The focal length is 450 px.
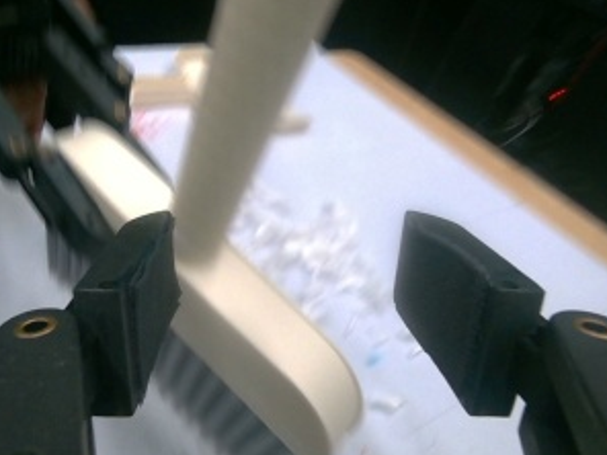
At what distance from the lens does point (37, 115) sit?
0.658 ft

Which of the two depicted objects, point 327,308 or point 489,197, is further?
point 489,197

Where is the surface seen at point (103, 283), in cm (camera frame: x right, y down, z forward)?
(-3.1, 0.9, 6.7)

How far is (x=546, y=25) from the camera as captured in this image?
1660 mm

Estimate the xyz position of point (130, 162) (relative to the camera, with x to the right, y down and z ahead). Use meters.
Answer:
(-0.068, -0.025, 0.167)

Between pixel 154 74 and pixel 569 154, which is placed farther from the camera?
pixel 569 154

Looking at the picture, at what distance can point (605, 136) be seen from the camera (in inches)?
64.11

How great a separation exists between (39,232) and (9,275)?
0.135ft

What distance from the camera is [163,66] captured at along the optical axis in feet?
1.69

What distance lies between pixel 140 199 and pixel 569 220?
476mm

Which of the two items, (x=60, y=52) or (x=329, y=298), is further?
(x=329, y=298)

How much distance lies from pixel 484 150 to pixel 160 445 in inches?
19.88

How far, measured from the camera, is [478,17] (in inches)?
61.86

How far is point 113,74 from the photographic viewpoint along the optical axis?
18.5cm

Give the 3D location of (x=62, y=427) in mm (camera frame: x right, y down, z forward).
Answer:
(-27, 23, 47)

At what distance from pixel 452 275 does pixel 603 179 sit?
185.1cm

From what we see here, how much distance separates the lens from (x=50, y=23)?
0.18 m

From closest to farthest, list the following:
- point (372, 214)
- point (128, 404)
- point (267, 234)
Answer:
point (128, 404) < point (267, 234) < point (372, 214)

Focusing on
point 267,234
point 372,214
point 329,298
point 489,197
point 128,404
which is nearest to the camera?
point 128,404

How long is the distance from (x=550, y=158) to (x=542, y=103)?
216 millimetres

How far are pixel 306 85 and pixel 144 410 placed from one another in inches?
17.68

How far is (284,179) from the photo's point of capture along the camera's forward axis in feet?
1.34

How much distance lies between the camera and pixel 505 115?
1844 mm
